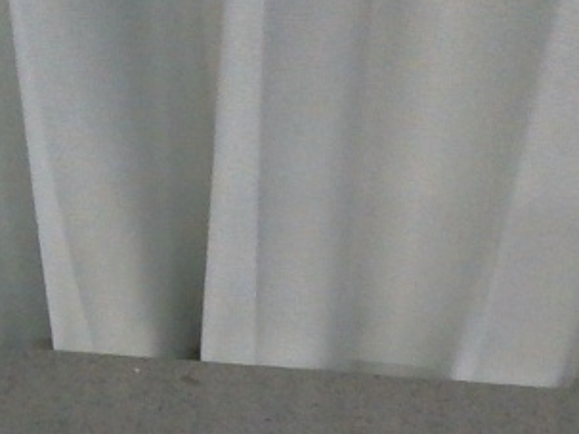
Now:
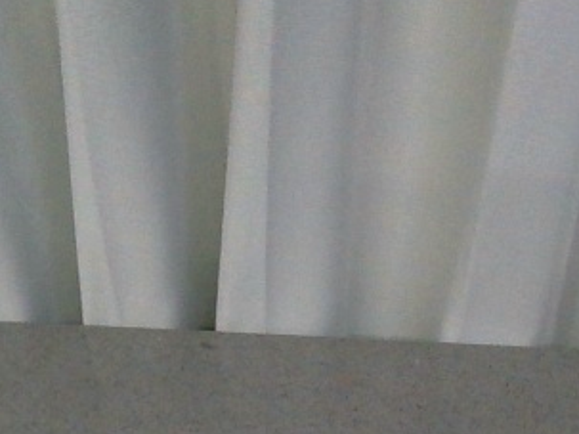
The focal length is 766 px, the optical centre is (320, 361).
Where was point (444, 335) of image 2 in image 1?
[456, 374]
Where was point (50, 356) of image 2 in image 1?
[14, 389]
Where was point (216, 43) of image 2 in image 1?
[200, 39]
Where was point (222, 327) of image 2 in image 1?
[208, 357]
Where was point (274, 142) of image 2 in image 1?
[265, 158]
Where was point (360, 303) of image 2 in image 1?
[362, 334]
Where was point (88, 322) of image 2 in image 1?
[59, 347]
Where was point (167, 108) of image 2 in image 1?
[142, 115]
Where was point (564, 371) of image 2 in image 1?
out of view
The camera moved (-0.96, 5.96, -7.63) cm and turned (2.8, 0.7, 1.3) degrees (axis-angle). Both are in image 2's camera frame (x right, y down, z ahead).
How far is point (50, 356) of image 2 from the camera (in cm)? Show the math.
Same point in image 1: (14, 389)
Lens distortion: small
Corrected for the turn = (14, 389) rotated by (-2.8, -0.7, -1.3) degrees = (3, 434)
Disparity in y = 434 - 356 = 78 px
Pixels from centre = 434 - 361 = 73 px
Depth = (focal length × move down - pixels from centre × move ahead) / disparity = (766 × 5.96 - 73 × (-7.63)) / 78 = (4565.36 - (-556.99)) / 78 = 5122.35 / 78 = 65.7 cm
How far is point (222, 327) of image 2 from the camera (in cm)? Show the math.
Same point in image 1: (208, 357)
Lens distortion: small
Corrected for the turn = (208, 357) rotated by (-2.8, -0.7, -1.3) degrees = (199, 397)
Disparity in y = 397 - 327 = 70 px
Pixels from centre = 397 - 361 = 36 px
Depth = (focal length × move down - pixels from centre × move ahead) / disparity = (766 × 5.96 - 36 × (-7.63)) / 70 = (4565.36 - (-274.68)) / 70 = 4840.04 / 70 = 69.1 cm
